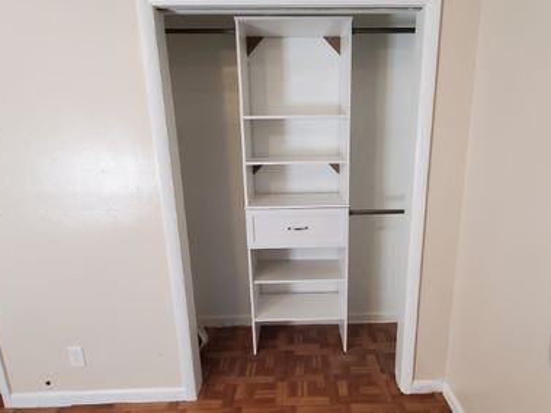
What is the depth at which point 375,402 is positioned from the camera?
173 centimetres

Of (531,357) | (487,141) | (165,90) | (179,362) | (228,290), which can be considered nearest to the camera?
(531,357)

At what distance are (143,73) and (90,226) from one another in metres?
0.74

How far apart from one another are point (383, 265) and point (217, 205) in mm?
1237

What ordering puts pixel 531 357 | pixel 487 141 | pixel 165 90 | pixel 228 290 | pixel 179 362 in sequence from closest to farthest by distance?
pixel 531 357 → pixel 487 141 → pixel 165 90 → pixel 179 362 → pixel 228 290

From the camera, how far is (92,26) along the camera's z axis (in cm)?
144

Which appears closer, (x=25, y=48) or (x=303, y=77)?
(x=25, y=48)

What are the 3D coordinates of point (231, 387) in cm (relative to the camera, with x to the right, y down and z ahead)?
(-24, 103, 192)

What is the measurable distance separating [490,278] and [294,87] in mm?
1495

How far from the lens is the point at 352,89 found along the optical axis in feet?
6.66

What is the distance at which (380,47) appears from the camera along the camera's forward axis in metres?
1.96

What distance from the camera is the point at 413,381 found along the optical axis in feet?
5.71

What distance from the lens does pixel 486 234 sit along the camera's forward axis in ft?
4.25

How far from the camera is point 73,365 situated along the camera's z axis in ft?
6.05

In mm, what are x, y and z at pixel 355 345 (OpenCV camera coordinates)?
(550, 938, 2187)

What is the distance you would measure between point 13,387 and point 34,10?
6.01ft

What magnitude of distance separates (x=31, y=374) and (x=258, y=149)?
5.63 feet

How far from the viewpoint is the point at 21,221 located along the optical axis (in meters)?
1.66

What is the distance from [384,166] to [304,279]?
2.96 feet

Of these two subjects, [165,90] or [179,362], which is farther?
[179,362]

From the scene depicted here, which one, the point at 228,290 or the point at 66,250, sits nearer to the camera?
the point at 66,250

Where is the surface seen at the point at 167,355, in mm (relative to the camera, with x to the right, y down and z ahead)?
(-552, 783, 1810)

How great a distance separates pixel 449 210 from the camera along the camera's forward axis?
150cm
